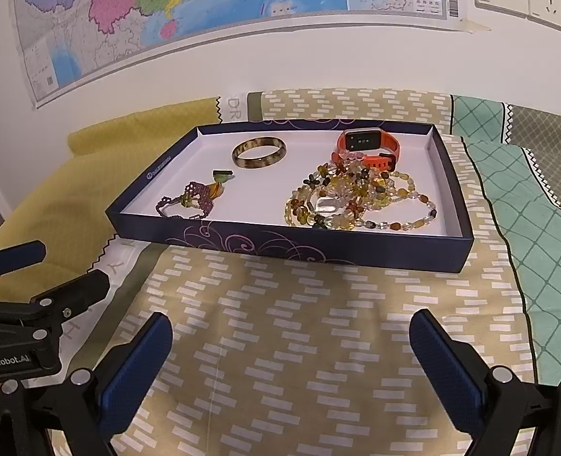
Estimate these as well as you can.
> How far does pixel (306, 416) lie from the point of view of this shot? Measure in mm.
I'd say 123 mm.
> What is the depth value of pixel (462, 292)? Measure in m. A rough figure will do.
The camera is 0.16 m from pixel (462, 292).
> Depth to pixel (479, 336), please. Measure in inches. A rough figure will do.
The camera is 5 in from pixel (479, 336).
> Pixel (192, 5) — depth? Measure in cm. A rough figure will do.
The camera is 34 cm from pixel (192, 5).
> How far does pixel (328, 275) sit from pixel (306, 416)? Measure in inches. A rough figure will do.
About 4 in, straight-line.
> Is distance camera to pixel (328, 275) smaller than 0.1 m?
No.
